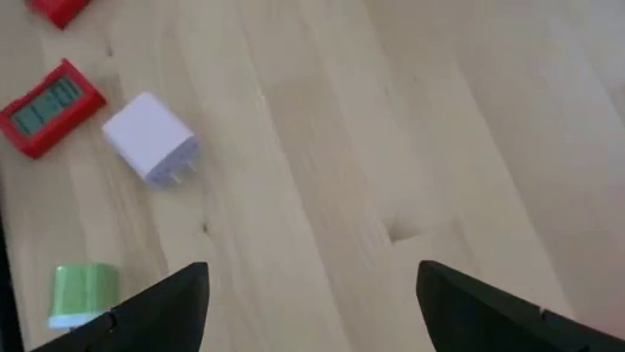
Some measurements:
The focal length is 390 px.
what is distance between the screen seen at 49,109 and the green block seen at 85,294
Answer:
About 12.7 cm.
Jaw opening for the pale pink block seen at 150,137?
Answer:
About 5.2 cm.
